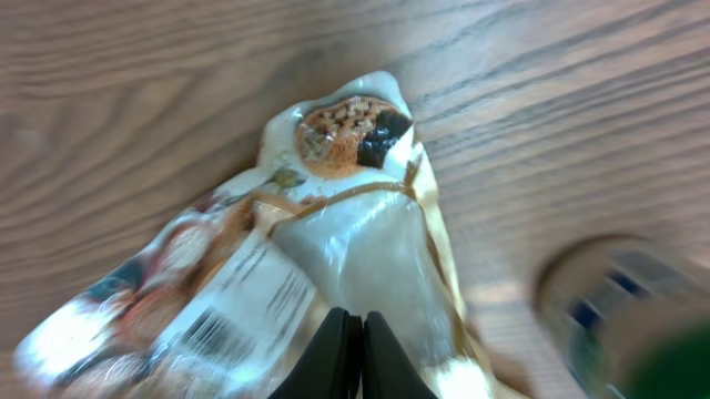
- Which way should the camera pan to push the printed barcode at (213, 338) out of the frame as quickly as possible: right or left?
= right
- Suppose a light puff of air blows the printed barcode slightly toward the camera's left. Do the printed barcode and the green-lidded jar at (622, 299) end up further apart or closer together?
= further apart
